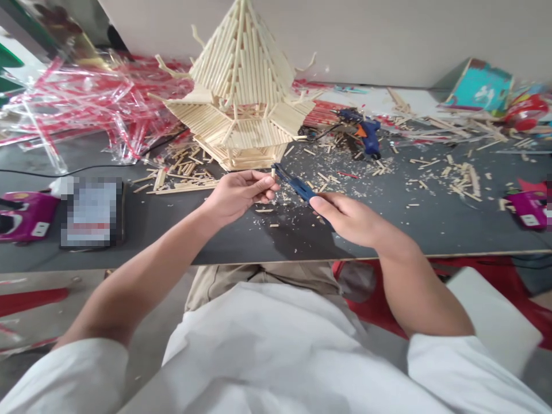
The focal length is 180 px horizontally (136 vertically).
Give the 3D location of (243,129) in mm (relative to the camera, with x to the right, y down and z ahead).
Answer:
(-50, -155, 272)

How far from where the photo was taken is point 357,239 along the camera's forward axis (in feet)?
0.724

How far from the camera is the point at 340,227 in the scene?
0.752ft

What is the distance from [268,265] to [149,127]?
0.464 m

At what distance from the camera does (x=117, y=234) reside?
0.859ft

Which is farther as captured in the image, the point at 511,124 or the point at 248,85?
the point at 511,124

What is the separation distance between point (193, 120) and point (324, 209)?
26.2cm

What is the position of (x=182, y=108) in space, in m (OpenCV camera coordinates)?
(-0.142, -0.196, 0.266)

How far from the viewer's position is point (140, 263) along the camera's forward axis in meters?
0.226

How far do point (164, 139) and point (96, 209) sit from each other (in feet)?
0.708

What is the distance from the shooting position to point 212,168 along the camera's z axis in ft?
1.193

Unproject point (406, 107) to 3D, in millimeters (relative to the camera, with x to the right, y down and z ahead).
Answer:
(349, -357, 507)

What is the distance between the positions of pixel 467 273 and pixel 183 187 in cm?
69.1

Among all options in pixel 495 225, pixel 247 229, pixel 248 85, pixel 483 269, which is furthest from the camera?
pixel 483 269

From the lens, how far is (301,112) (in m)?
0.310

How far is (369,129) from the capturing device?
395 millimetres

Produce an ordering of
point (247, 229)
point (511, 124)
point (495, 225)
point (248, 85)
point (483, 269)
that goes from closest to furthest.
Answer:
point (248, 85) → point (247, 229) → point (495, 225) → point (511, 124) → point (483, 269)

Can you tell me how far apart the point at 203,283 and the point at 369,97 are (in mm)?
750

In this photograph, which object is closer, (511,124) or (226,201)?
(226,201)

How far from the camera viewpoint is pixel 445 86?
546mm

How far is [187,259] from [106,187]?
22.9 centimetres

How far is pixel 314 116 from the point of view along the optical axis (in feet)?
1.367

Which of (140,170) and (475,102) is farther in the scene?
(475,102)
